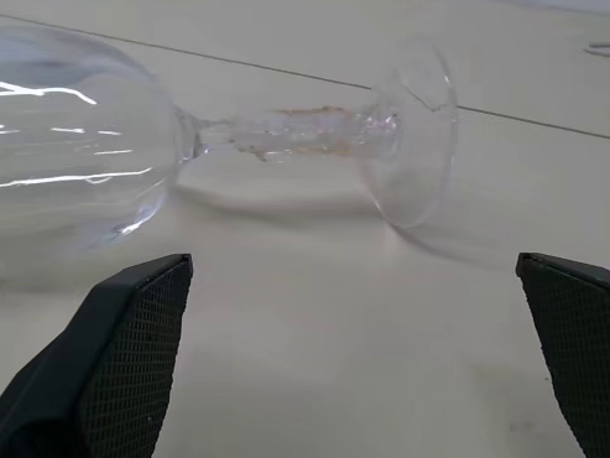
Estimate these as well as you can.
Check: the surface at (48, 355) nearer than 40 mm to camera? No
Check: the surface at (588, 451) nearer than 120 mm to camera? Yes
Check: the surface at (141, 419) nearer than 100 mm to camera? Yes
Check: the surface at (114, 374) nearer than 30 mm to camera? No
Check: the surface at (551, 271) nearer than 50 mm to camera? No
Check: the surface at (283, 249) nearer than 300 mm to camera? Yes
